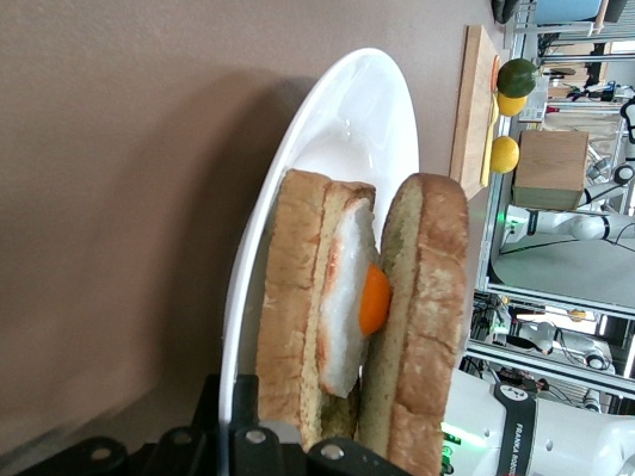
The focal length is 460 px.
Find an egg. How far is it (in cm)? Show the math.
Pixel: (341, 341)
Endpoints: (334, 394), (360, 199)
Size in pixels = √((360 − 334)² + (394 − 199)²) = 197 px
Actual size ≈ 8.4 cm
Distance = focal length × actual size ÷ size in pixels = 460 × 8.4 ÷ 197 = 19.6 cm
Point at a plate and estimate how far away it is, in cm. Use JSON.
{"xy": [352, 131], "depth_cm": 22.3}
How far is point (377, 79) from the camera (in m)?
0.205
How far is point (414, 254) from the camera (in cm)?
17.4
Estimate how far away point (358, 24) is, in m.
0.259
